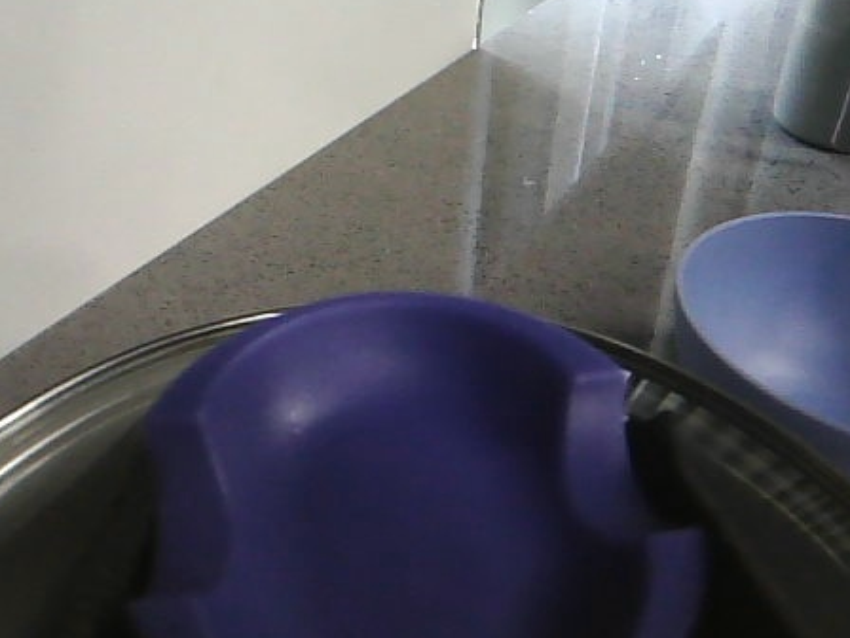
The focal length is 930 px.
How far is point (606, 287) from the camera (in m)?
0.477
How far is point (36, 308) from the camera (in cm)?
42.0
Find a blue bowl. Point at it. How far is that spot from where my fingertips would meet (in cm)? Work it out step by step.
Where the fingertips would meet: at (408, 476), depth ~ 11.6 cm
Blue bowl: at (403, 513), depth ~ 10.8 cm
Ahead = object depth - fingertip depth = 10.8 - 11.6 = -0.8 cm
Right of the fingertips ~ -0.1 cm
Down from the fingertips ~ 0.2 cm
Total distance = sqrt(ahead**2 + right**2 + down**2) = sqrt((-0.8)**2 + (-0.1)**2 + 0.2**2) = 0.8 cm
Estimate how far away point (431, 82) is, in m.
0.690
